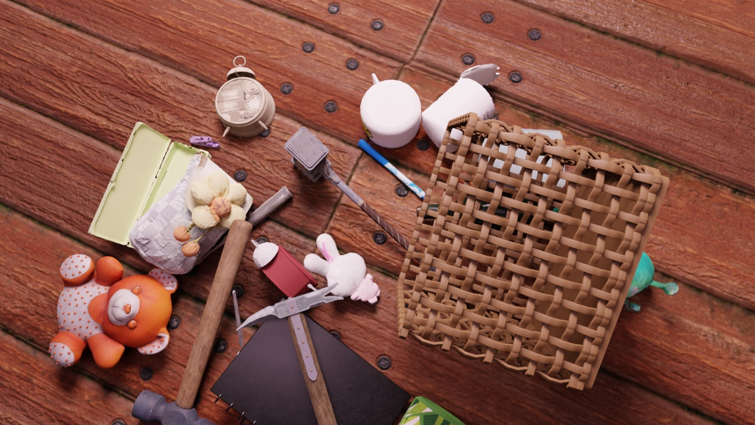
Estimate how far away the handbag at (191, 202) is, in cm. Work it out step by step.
Edges: (229, 176), (152, 264)
True size ≈ 17.1 cm
Size in pixels = √((229 - 152)² + (264 - 176)²) = 117 px
Focal length ≈ 540 px
Depth = focal length × true size / size in pixels = 540 × 17.1 / 117 = 78.9 cm
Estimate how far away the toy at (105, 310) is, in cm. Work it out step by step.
Edges: (57, 309), (172, 309)
True size ≈ 17.0 cm
Size in pixels = 172 - 57 = 115 px
Depth = focal length × true size / size in pixels = 540 × 17.0 / 115 = 79.8 cm
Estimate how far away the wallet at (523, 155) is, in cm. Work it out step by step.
Edges: (477, 156), (565, 182)
True size ≈ 14.0 cm
Size in pixels = √((565 - 477)² + (182 - 156)²) = 92 px
Depth = focal length × true size / size in pixels = 540 × 14.0 / 92 = 82.2 cm
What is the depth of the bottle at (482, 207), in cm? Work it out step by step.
Edges: (424, 217), (527, 202)
True size ≈ 15.6 cm
Size in pixels = √((527 - 424)² + (217 - 202)²) = 104 px
Depth = focal length × true size / size in pixels = 540 × 15.6 / 104 = 81.0 cm
